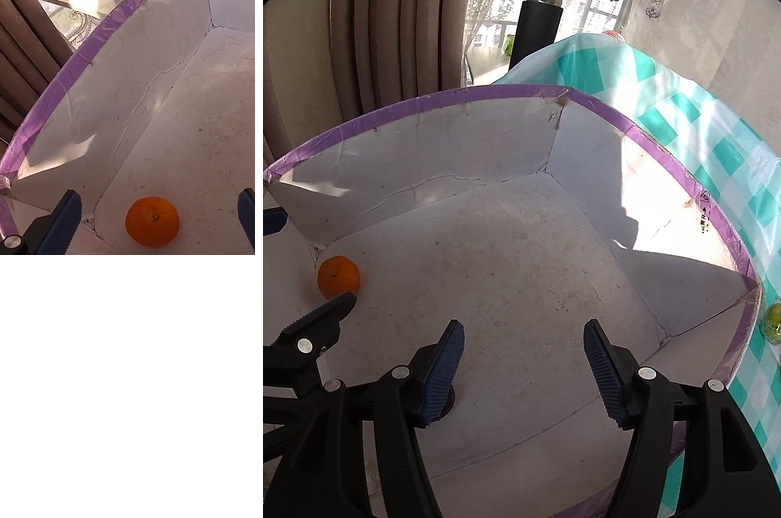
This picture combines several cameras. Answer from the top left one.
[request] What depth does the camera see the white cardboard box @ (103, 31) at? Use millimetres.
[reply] About 168 millimetres.
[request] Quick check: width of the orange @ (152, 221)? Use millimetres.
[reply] Probably around 42 millimetres.
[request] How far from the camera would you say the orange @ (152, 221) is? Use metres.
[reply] Depth: 0.169 metres.
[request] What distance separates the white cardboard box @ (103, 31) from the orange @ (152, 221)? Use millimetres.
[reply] It's about 148 millimetres.
